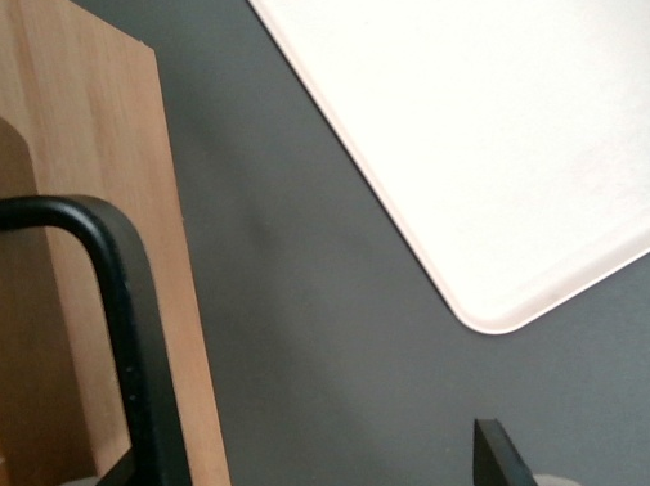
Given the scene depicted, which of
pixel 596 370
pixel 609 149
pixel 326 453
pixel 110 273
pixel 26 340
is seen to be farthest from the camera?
pixel 326 453

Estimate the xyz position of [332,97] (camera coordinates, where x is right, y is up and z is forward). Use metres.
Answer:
(0.006, 0.106, 0.365)

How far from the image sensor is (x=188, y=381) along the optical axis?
20.0 centimetres

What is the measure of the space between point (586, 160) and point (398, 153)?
134 millimetres

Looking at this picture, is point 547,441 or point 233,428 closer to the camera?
point 547,441

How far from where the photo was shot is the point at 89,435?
14.4cm

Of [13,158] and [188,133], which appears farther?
[188,133]

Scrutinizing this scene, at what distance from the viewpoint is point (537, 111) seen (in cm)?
34.5

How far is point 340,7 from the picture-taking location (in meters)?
0.357

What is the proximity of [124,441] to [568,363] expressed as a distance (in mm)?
325

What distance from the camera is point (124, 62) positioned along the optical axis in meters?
0.211

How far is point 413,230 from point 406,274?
0.112 feet

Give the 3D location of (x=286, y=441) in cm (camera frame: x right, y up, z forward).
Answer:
(-3.2, -16.6, 40.9)

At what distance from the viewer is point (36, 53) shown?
15.7 cm

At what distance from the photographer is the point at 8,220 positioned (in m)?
0.121

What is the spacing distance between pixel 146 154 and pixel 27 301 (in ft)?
0.314

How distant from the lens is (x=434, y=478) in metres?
0.393

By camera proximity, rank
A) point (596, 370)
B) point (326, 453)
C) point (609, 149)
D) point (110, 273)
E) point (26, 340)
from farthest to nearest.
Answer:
point (326, 453) → point (596, 370) → point (609, 149) → point (26, 340) → point (110, 273)

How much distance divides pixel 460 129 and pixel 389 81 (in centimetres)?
6.1

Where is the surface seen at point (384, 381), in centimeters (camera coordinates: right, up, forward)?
(4.7, -11.0, 38.9)

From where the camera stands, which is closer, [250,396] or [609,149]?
[609,149]

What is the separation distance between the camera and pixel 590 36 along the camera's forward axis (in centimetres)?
33.4

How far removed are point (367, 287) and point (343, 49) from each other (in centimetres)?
17.6
